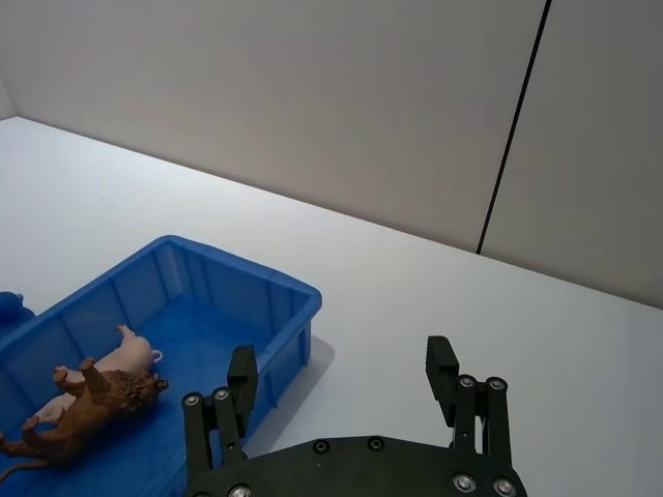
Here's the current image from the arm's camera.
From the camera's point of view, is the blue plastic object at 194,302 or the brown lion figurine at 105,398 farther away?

the blue plastic object

